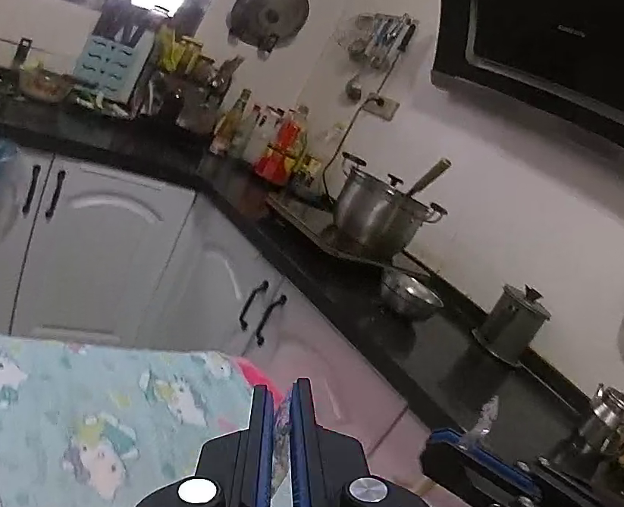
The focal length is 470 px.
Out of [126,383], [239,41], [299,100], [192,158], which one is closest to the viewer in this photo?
[126,383]

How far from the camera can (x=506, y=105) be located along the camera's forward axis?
1.249 metres

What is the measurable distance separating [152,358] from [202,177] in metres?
0.648

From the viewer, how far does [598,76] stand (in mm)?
912

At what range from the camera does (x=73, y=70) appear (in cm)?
131.9

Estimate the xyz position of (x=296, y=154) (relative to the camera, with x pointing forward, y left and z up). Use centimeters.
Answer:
(151.9, 5.0, 32.5)

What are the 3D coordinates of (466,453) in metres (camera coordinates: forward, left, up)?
(0.171, -0.065, -0.080)

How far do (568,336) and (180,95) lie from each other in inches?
55.07

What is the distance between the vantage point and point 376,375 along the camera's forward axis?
2.443ft

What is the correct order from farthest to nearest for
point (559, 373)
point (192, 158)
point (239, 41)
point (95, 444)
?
1. point (239, 41)
2. point (192, 158)
3. point (559, 373)
4. point (95, 444)

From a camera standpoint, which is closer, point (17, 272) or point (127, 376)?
point (127, 376)

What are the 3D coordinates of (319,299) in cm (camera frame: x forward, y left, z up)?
(84.2, -1.4, -8.3)

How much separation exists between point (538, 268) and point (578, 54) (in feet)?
1.830

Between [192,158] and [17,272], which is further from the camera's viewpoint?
[192,158]

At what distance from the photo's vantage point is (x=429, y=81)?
4.789 ft

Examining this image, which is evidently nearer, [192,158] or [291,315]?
[291,315]

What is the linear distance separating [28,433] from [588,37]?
51.72 inches

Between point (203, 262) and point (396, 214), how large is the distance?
0.501 meters

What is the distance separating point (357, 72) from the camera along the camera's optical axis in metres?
1.674

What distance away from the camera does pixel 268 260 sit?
97.7 centimetres

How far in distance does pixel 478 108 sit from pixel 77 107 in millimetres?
1230

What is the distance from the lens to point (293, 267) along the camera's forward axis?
2.954 ft

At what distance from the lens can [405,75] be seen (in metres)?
1.539
